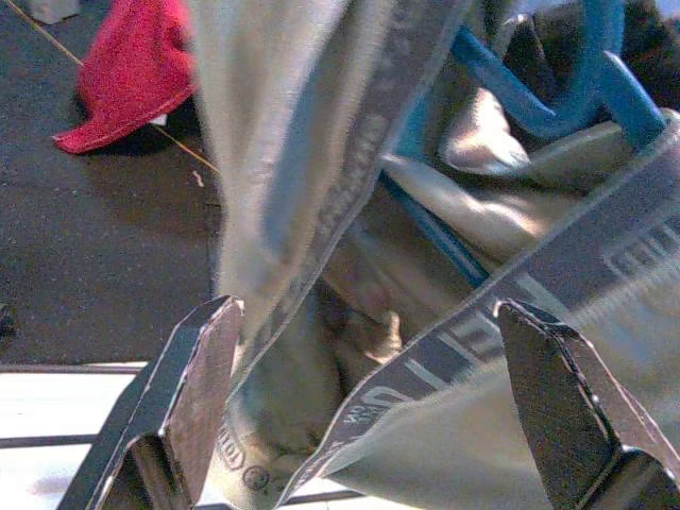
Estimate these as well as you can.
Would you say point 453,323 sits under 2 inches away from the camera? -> no
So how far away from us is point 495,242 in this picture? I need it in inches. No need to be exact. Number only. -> 5
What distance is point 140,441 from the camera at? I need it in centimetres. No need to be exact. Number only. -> 6
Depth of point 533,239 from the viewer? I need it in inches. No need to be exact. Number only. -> 4
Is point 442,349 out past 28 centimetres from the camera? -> no
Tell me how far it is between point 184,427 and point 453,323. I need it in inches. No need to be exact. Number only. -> 3
